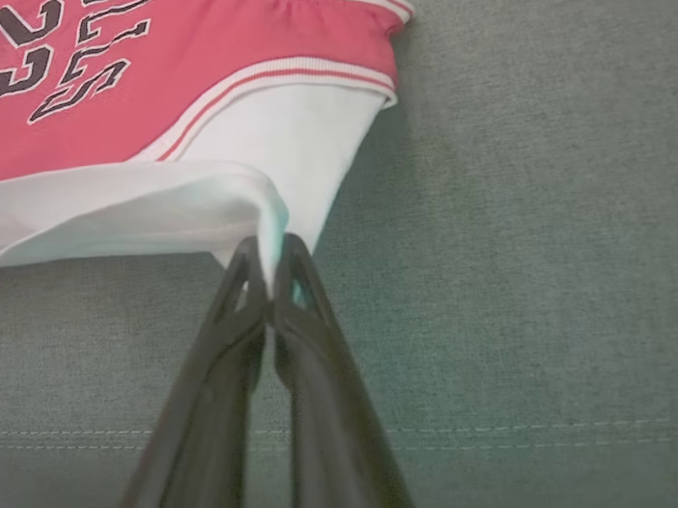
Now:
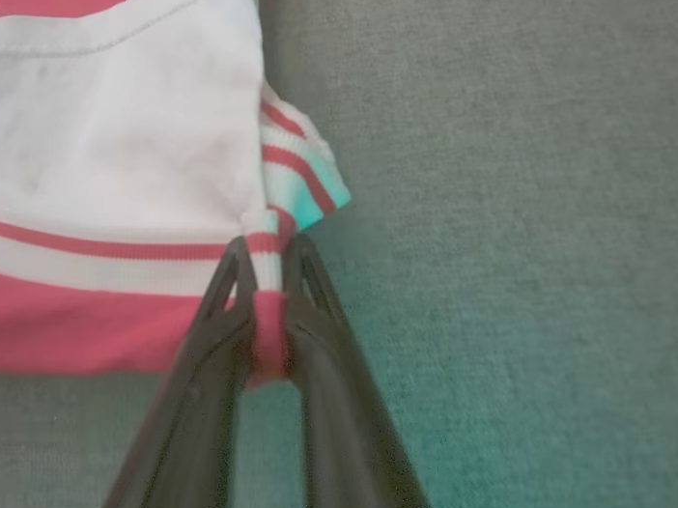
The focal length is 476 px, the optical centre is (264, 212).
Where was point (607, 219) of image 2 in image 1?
[593, 71]
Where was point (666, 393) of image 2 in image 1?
[631, 171]
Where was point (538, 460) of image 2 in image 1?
[544, 217]
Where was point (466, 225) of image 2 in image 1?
[495, 84]
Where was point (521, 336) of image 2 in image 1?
[532, 146]
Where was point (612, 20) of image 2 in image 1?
out of view
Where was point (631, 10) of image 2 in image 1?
out of view
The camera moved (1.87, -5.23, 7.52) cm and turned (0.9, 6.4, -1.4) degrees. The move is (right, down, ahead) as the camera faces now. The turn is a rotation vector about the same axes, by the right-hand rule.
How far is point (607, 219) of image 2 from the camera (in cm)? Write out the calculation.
Same point in image 1: (593, 71)
Lens distortion: small
Without the rotation = (593, 71) rotated by (-0.9, -6.4, 1.4) degrees = (522, 95)
Shift in y = 95 - 219 = -124 px
Pixels from centre = 95 - 212 = -117 px
Depth = (focal length * move down - pixels from centre * move ahead) / shift = (476 * (-5.23) - (-117) * 7.52) / (-124) = (-2489.48 - (-879.84)) / (-124) = -1609.64 / (-124) = 13.0 cm
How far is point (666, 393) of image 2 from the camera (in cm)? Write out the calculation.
Same point in image 1: (631, 171)
Lens distortion: too large to triangulate
Estimated depth ~ 11.0 cm
